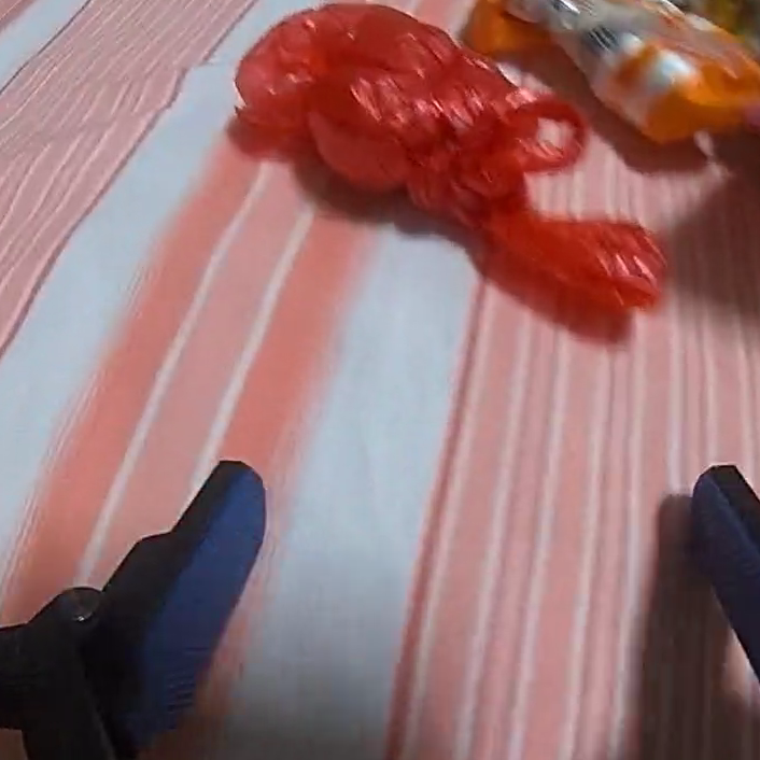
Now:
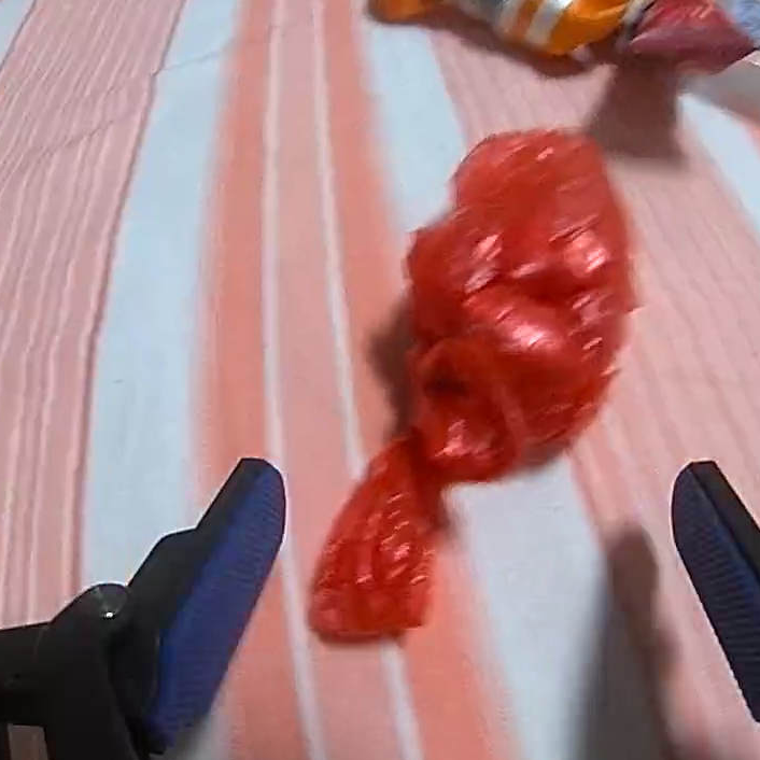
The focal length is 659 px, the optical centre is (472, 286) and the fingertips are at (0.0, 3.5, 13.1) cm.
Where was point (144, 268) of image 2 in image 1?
[64, 301]
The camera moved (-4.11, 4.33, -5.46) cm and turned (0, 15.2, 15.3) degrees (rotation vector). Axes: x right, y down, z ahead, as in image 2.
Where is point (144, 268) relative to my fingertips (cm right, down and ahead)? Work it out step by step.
Same point in image 1: (64, 301)
Lens distortion: too large to triangulate
Estimated depth ≈ 16.4 cm
Right of the camera ≈ -9.0 cm
Down from the camera ≈ -0.5 cm
Offset = (right, down, depth) - fingertips = (-9.0, -0.5, 16.4) - (0.0, 3.5, 13.1) = (-9.0, -4.0, 3.3) cm
Would the fingertips close on that exact spot? no
